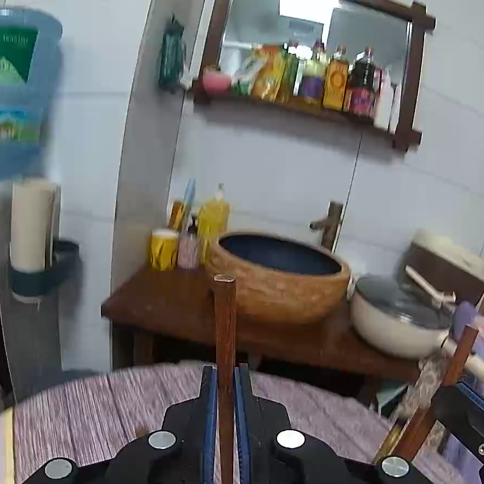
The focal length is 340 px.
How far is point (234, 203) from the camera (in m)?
1.072
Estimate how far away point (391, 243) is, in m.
1.044
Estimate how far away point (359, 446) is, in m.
0.460
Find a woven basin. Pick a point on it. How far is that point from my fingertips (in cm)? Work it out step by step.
Where the fingertips would meet: at (224, 376), depth ≈ 13.1 cm
Woven basin: at (286, 280), depth ≈ 70.1 cm
Ahead = object depth − fingertip depth = 70.1 − 13.1 = 57.0 cm
Right of the fingertips ≈ 12.9 cm
Down from the fingertips ≈ -5.2 cm
Total distance = √(ahead² + right² + down²) = √(57.0² + 12.9² + (-5.2)²) = 58.7 cm
